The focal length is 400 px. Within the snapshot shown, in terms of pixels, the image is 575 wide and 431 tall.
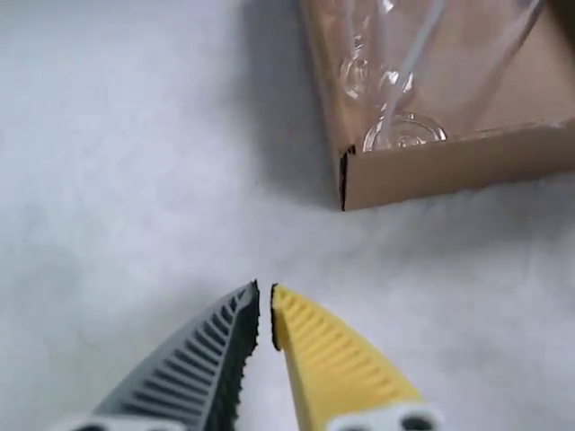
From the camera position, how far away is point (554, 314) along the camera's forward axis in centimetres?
15.2

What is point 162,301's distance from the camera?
174 millimetres

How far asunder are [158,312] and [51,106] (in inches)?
5.25

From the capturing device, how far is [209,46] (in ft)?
0.720

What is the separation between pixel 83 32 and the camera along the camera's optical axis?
0.765ft

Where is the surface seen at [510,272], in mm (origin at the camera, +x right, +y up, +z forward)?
(87, -22, 160)

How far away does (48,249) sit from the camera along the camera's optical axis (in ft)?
0.623

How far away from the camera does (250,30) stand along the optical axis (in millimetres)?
220

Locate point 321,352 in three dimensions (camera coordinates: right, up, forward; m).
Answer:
(0.008, -0.033, 0.099)

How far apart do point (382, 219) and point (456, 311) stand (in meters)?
0.047

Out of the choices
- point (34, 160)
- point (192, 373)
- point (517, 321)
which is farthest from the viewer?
point (34, 160)

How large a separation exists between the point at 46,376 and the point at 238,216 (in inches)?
4.03

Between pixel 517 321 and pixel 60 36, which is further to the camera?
pixel 60 36

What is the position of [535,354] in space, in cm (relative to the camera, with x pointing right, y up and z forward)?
(9.0, -5.0, 14.8)

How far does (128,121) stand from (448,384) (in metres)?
0.191

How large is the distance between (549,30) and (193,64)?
184 millimetres

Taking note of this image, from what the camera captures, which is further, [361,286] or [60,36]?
[60,36]

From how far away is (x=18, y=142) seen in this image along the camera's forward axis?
215 mm

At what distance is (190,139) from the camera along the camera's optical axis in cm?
20.4

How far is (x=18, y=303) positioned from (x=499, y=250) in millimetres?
207

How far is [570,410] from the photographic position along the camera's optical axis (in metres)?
0.141

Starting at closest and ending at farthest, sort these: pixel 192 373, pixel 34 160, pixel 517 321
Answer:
pixel 192 373 < pixel 517 321 < pixel 34 160

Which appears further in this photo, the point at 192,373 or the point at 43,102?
the point at 43,102
